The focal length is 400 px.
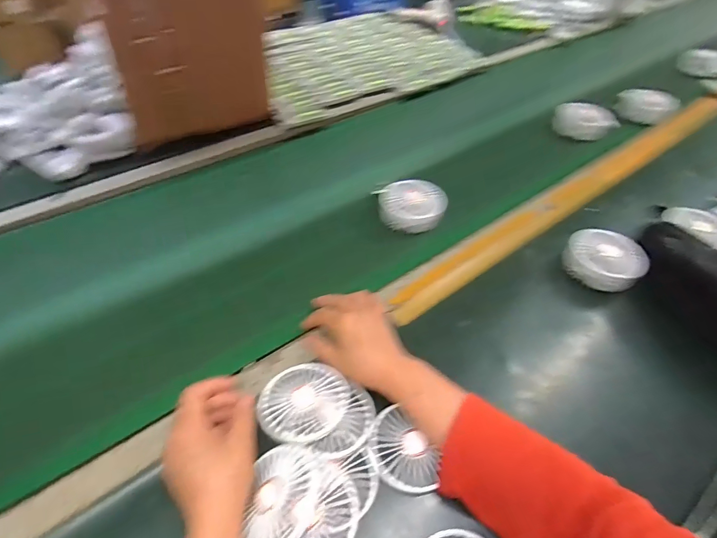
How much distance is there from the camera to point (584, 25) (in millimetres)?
1291

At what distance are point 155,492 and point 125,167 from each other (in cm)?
57.5

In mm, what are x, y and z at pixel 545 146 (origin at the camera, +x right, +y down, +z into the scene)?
(382, -250, 829)

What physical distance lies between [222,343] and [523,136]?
2.281 feet

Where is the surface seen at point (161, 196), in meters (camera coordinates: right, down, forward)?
(-0.318, -0.117, 0.655)

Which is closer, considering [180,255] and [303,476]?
[303,476]

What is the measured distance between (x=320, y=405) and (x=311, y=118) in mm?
619

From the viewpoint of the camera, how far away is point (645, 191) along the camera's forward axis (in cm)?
71.3

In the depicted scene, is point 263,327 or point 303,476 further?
point 263,327

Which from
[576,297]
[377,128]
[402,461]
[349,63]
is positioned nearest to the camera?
[402,461]

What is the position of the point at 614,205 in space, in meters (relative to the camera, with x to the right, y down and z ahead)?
(0.419, -0.104, 0.663)

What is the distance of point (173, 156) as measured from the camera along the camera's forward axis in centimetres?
75.4

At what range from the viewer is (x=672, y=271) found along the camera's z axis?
1.701ft

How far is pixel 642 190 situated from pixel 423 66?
0.57 m

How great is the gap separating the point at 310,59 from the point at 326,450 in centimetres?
93.1

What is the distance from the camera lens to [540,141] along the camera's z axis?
0.82m

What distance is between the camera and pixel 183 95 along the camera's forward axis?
0.71m

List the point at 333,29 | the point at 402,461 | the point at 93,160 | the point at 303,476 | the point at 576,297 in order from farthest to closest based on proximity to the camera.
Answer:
the point at 333,29
the point at 93,160
the point at 576,297
the point at 402,461
the point at 303,476

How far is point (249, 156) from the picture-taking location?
76.1 cm

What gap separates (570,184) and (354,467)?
590mm

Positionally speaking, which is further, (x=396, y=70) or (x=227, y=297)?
(x=396, y=70)

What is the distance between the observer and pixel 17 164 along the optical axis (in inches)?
26.32

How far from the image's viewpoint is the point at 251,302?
1.924ft
